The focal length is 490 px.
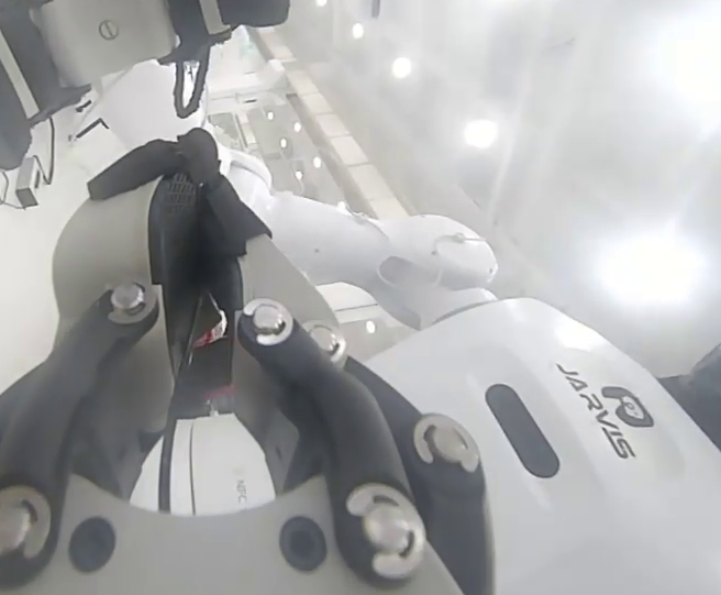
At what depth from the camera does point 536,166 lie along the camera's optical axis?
14.768 ft

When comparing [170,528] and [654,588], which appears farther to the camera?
[654,588]

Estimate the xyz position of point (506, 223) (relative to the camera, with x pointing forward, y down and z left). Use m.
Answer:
(4.940, -0.724, -1.205)

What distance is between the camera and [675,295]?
12.943 feet

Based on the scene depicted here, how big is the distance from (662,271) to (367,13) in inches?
151.41

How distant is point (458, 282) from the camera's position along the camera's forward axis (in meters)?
0.624

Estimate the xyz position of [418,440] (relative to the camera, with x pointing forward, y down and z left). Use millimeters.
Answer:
(85, 20, -7)

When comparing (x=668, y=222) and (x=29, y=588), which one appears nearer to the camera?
(x=29, y=588)

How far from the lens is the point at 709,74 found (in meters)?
3.393

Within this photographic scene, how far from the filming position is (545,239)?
4644mm

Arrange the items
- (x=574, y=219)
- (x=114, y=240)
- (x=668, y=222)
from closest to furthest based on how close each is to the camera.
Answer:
(x=114, y=240)
(x=668, y=222)
(x=574, y=219)

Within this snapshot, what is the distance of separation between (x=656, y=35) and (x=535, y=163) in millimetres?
1206

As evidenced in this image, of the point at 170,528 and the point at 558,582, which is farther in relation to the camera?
the point at 558,582

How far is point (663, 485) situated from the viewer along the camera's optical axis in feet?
1.460

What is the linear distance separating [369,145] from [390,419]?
612.0 centimetres

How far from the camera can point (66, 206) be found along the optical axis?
103.02 inches

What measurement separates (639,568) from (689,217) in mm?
3799

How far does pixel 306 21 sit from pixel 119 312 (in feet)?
23.375

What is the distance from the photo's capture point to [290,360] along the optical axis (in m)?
0.088

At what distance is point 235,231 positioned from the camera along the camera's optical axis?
115mm

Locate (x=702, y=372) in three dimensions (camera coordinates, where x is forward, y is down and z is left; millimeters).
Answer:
(613, 55, -304)

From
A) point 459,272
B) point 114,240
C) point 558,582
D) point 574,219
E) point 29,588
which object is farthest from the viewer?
point 574,219

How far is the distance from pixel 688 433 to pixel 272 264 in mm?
456
